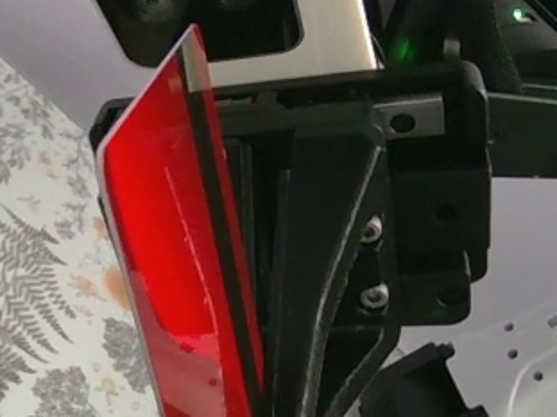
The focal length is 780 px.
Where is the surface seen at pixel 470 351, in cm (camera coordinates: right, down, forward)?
(11.1, 8.4, 48.2)

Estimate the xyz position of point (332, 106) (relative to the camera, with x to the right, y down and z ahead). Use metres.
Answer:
(0.012, -0.024, 0.188)

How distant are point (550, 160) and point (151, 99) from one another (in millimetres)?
218

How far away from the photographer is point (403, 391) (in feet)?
1.597

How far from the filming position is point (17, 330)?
449 millimetres

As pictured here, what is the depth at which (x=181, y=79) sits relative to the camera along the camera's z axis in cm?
10.8

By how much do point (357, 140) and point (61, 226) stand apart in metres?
0.412

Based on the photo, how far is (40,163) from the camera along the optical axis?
1.909 feet

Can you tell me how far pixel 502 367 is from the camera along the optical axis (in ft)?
1.527

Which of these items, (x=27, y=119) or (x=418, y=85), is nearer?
(x=418, y=85)

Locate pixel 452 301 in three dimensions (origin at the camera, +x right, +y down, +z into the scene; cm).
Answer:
(4.6, 2.5, 21.8)

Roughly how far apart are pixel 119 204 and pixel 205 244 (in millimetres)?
32

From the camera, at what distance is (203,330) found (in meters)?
0.106

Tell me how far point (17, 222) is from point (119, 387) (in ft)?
0.433

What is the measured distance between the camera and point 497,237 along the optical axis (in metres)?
0.799

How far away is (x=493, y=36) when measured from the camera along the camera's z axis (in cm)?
26.2

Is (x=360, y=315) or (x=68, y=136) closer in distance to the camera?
(x=360, y=315)

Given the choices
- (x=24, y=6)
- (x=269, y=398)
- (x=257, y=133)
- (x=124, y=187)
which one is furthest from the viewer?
(x=24, y=6)

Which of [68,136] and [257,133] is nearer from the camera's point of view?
[257,133]

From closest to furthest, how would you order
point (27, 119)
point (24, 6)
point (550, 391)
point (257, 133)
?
1. point (257, 133)
2. point (550, 391)
3. point (27, 119)
4. point (24, 6)

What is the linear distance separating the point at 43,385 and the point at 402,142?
313 millimetres

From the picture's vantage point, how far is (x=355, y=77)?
0.196 meters

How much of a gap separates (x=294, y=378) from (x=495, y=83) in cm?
14.8
